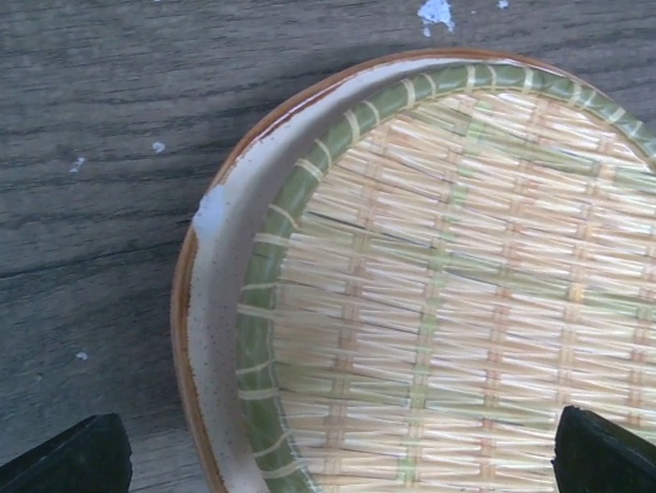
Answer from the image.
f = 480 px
Q1. Any idea how far the point at (x=342, y=149) is from the point at (x=593, y=166) (cm)?
A1. 9.5 centimeters.

Q2. Compute the depth of the point at (x=495, y=193) in camera coordinates. [cm]
A2. 16.4 centimeters.

Q3. What is the distance between the point at (x=119, y=474) and the point at (x=444, y=417), measured point to point (cm)?
A3. 10.2 centimeters.

Q4. I'd like to know the distance between the point at (x=123, y=465) and the point at (x=192, y=192). [cm]
A4. 9.5 centimeters.

Q5. I want to know how far the point at (x=123, y=465) is from the camera. [cm]
A5. 9.3 centimeters.

Q6. Find the depth of the point at (x=593, y=166). [cm]
A6. 17.0 centimeters.

Q7. What's the depth of the point at (x=444, y=417) in this frame (cm)?
A7. 15.4 centimeters.

Q8. I want to know how far the point at (x=192, y=192) is from the camera. [cm]
A8. 16.5 centimeters.

